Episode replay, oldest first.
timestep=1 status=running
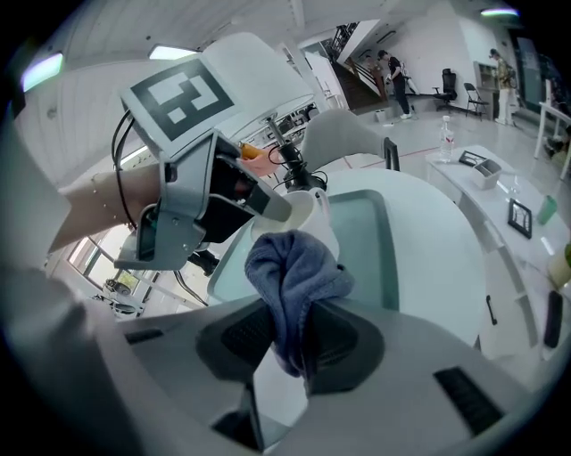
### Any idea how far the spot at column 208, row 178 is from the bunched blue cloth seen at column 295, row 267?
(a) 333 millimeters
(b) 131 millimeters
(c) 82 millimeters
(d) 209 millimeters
c

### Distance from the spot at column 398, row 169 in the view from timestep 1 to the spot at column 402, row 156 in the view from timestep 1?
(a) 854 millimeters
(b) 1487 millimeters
b

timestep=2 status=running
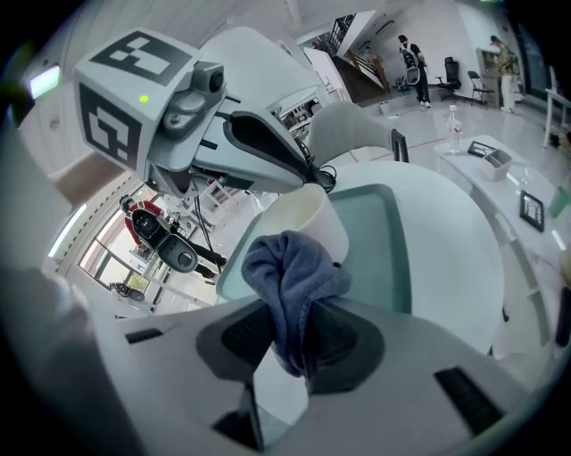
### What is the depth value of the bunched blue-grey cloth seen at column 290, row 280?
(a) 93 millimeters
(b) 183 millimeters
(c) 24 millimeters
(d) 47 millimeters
a

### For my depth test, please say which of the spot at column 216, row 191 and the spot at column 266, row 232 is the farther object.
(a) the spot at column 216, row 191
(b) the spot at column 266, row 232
a

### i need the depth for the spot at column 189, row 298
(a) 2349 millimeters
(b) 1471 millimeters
b

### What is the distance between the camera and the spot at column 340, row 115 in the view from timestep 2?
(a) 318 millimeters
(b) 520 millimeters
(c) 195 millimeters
b

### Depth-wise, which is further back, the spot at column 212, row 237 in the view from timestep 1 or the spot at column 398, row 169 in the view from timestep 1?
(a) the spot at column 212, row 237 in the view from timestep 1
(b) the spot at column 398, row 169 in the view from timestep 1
b

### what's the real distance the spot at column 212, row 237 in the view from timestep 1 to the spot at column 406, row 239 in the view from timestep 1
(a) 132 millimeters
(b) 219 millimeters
b

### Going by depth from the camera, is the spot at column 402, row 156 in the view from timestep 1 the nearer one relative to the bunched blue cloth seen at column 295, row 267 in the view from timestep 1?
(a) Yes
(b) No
b

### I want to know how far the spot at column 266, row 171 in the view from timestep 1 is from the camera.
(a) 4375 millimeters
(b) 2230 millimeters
b

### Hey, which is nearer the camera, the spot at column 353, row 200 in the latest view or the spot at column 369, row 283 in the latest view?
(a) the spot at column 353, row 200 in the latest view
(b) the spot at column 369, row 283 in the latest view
b

